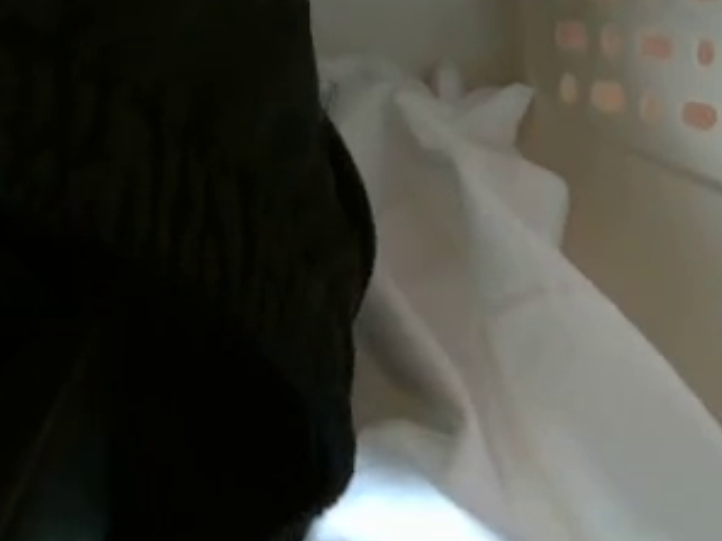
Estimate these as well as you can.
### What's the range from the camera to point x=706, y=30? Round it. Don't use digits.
forty-three centimetres

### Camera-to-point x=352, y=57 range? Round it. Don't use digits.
forty-nine centimetres

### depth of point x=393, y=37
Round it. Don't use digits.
fifty-one centimetres

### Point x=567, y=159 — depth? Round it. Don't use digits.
fifty centimetres

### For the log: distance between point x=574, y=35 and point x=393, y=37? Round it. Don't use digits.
eleven centimetres

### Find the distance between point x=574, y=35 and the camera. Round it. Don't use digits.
fifty centimetres

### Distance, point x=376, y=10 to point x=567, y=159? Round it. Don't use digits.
fifteen centimetres

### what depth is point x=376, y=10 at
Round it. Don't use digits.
fifty-one centimetres

